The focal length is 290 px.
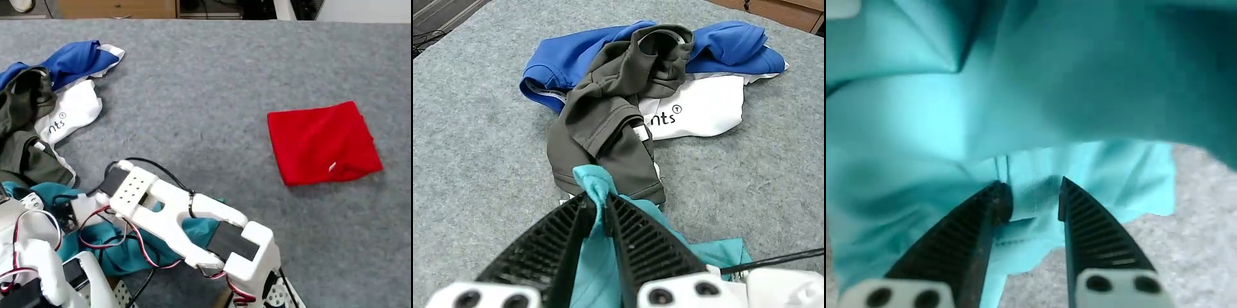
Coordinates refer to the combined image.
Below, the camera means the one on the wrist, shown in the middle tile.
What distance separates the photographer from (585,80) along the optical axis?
0.311 m

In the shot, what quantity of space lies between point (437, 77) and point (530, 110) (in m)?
0.173

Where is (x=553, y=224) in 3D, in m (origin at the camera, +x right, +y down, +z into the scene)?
(-0.021, 0.027, 0.107)

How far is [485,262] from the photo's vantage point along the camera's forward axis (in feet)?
1.001

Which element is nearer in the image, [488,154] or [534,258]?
[534,258]

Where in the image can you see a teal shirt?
[594,179]

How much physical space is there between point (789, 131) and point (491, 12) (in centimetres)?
49.6

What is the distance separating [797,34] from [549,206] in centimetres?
40.1

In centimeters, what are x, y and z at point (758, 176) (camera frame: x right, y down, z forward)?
(15.8, 2.8, 31.4)

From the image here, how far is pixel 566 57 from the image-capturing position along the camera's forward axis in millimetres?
367

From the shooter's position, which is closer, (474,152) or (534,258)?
(534,258)

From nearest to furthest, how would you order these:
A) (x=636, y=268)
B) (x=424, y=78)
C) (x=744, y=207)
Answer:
(x=636, y=268) → (x=744, y=207) → (x=424, y=78)

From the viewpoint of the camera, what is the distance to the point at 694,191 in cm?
30.9

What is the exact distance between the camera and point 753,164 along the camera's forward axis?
12.70 inches

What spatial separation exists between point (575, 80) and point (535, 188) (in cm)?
13.4

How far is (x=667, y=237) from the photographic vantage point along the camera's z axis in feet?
0.325

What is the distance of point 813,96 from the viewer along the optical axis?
35.0 cm

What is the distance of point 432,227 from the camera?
0.336m
